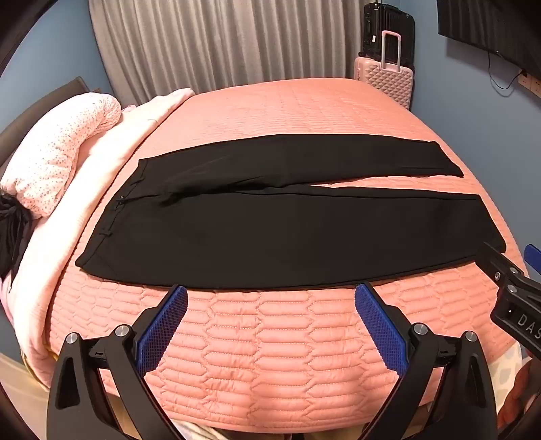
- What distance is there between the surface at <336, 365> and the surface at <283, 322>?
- 3.4 in
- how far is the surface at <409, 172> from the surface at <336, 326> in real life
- 15.0 in
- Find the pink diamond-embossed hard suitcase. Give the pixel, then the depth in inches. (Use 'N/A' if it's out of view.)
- <389, 81>, 42.7 in
